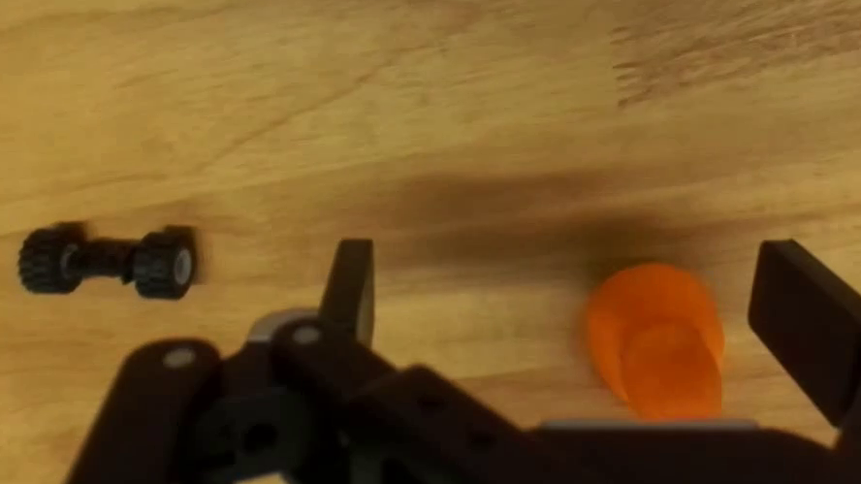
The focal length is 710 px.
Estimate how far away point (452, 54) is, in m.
0.199
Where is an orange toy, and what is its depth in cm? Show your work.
Location: (653, 319)
Endpoints: (587, 341), (723, 341)
Span in the image = 723 - 587 = 136 px
Physical span ≈ 3.6 cm
Distance = focal length × physical span / span in the image = 710 × 3.6 / 136 = 18.8 cm
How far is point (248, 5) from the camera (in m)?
0.203
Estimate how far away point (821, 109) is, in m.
0.191
